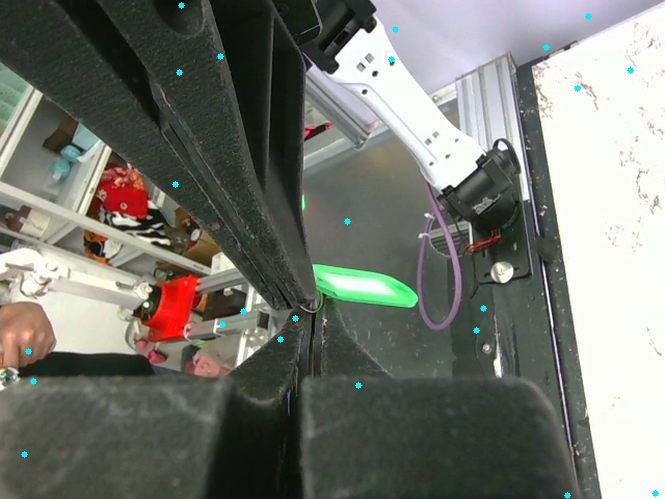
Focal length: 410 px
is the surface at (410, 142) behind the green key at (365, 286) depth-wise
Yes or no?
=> yes
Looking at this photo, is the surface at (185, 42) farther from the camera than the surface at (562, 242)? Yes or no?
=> no
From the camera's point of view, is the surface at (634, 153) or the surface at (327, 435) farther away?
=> the surface at (634, 153)
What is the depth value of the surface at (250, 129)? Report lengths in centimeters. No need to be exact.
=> 10 cm
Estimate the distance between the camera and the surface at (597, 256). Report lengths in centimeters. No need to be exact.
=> 47 cm
